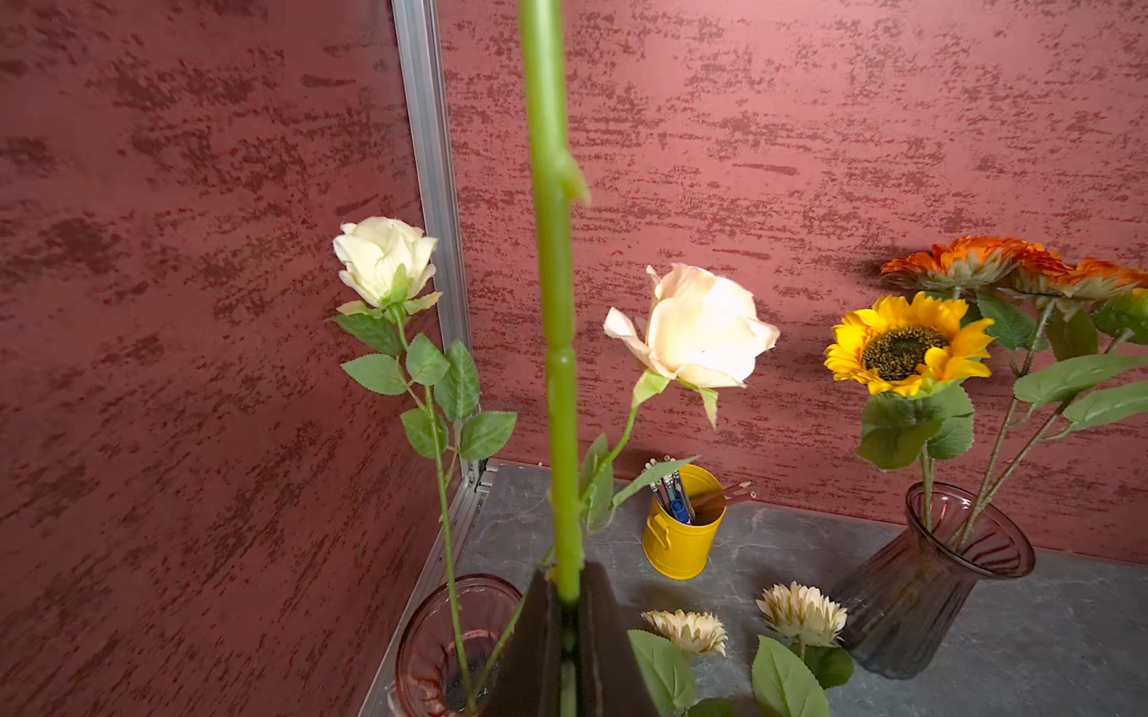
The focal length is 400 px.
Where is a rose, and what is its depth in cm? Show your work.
Position in the image: (707, 337)
Edges: (654, 297), (753, 370)
Span in the image = √((753 - 654)² + (370 - 297)²) = 123 px
Real span ≈ 6.3 cm
Distance from the camera = focal length × real span / span in the image = 400 × 6.3 / 123 = 20.5 cm
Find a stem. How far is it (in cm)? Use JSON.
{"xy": [464, 661], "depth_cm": 31.3}
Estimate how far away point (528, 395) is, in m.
0.643
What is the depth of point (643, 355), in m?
0.208
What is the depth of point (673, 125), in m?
0.412
